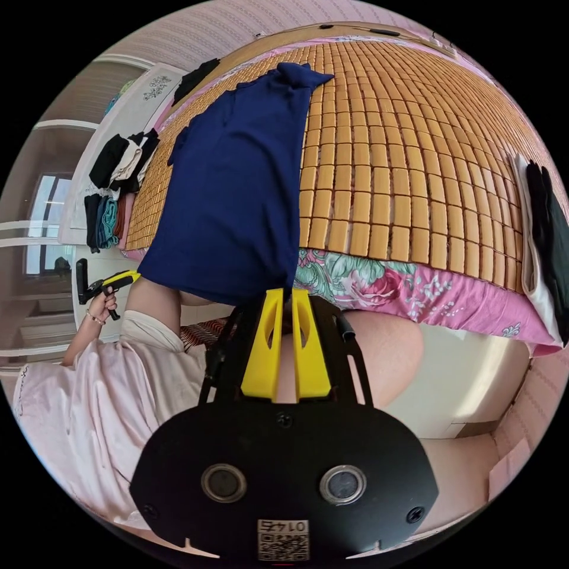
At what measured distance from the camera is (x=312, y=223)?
19.1cm

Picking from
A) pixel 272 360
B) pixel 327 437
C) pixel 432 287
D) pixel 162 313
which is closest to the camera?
pixel 327 437

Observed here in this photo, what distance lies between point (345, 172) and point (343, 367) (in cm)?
21.1

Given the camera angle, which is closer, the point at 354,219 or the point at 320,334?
the point at 320,334

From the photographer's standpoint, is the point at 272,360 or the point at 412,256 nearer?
the point at 272,360

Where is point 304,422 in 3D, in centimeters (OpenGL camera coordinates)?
(0.6, -4.2, -4.3)

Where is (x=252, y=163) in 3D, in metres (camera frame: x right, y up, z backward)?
(-0.053, 0.202, -0.219)

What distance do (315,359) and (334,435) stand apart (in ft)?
0.114

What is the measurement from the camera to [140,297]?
33.8cm

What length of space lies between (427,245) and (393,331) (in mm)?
101

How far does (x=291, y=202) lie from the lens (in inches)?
7.46

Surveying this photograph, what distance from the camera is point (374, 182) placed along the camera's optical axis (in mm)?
156

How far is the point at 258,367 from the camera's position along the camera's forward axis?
0.221ft

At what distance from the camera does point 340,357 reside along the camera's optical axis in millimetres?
71

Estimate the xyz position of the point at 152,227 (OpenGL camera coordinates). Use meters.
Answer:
(-0.427, 0.204, -0.415)

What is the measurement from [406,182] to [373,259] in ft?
0.342

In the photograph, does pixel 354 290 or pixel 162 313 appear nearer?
pixel 354 290

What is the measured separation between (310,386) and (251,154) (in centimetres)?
31.2

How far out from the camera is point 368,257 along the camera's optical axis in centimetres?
16.7

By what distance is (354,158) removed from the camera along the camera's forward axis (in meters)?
0.161

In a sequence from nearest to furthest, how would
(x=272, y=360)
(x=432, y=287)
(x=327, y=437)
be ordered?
(x=327, y=437) < (x=272, y=360) < (x=432, y=287)

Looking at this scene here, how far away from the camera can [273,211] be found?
20.4 cm

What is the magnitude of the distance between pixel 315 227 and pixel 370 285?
93mm
